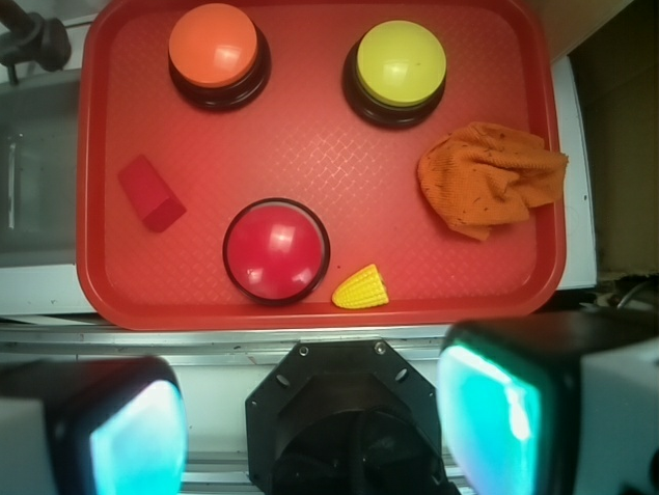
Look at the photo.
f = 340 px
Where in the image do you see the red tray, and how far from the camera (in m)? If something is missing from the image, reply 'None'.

(310, 310), 0.277 metres

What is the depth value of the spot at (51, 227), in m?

0.284

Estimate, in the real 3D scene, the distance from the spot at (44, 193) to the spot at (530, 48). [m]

0.462

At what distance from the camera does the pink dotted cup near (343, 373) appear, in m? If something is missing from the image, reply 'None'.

None

